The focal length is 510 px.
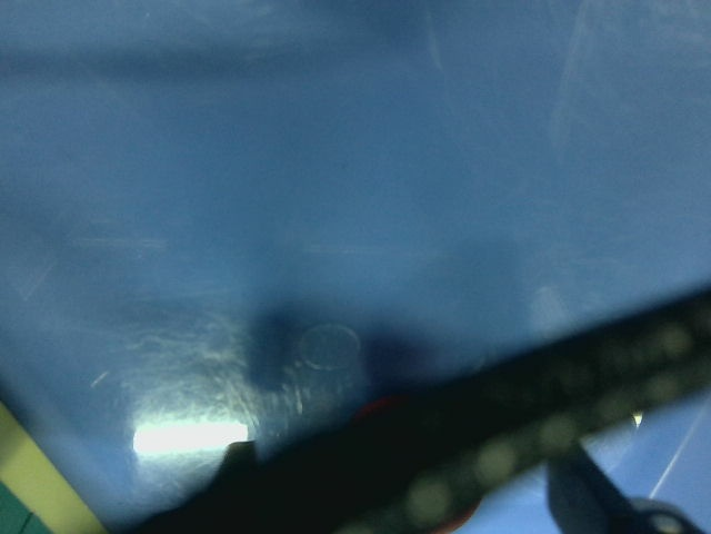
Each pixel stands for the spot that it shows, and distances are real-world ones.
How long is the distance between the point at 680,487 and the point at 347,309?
145mm

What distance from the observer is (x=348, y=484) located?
0.313 ft

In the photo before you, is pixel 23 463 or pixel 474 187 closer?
pixel 474 187

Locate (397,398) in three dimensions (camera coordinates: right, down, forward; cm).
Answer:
(1.0, 3.8, 14.6)

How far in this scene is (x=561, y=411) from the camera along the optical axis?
0.103m

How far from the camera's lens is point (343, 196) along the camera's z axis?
0.108m

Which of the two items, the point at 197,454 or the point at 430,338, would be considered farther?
the point at 197,454

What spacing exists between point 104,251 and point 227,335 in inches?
1.35

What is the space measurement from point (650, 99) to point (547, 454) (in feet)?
0.238

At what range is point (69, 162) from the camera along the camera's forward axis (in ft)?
0.332

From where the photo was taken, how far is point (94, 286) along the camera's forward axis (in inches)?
4.65

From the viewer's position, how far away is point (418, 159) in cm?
10.4

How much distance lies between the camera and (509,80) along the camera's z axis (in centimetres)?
9.6

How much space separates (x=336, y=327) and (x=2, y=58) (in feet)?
0.284

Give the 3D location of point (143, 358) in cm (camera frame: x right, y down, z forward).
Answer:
(-5.6, 2.4, 13.2)

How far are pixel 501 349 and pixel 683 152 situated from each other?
62mm

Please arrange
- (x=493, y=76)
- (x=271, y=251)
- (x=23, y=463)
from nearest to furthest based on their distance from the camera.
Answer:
(x=493, y=76), (x=271, y=251), (x=23, y=463)

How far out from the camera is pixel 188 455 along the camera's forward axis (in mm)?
157

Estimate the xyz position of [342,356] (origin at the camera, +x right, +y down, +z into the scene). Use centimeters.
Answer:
(-0.5, 2.4, 13.5)

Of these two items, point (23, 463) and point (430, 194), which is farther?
point (23, 463)

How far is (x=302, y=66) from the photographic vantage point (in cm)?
9.3

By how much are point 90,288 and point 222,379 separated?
0.041 m

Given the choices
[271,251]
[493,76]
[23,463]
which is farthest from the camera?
[23,463]
